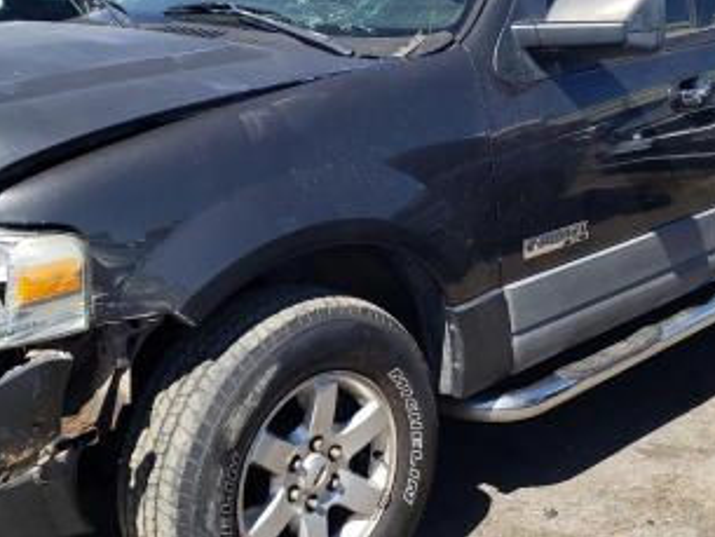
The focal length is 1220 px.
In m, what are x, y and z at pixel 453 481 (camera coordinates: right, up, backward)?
(0.31, -0.69, -3.98)

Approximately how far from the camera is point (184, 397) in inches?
108

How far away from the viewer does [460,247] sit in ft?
10.7

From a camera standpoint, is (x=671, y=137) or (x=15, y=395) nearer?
(x=15, y=395)

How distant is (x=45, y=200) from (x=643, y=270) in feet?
6.76

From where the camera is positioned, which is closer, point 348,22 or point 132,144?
point 132,144

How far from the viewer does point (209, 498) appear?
2758 mm

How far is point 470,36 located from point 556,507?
1490 millimetres

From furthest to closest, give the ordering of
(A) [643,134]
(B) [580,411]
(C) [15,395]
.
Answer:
(B) [580,411]
(A) [643,134]
(C) [15,395]

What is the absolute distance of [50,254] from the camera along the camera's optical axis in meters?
2.53

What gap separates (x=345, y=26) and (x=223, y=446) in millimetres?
1319

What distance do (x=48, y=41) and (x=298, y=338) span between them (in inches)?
47.6

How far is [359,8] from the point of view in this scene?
11.5ft

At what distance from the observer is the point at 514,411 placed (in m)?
3.41

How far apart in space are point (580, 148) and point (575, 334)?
565mm

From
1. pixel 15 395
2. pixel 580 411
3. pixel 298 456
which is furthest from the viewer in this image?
pixel 580 411

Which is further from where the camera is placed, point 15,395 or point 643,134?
point 643,134

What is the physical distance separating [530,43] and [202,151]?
1.11 meters

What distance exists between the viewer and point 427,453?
3.28 meters

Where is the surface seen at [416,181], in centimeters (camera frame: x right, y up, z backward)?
(15, 22, -311)

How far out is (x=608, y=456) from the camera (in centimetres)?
416

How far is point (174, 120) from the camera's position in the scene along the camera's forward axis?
2.80m

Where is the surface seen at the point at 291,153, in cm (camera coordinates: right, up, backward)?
(-16, 27, -288)
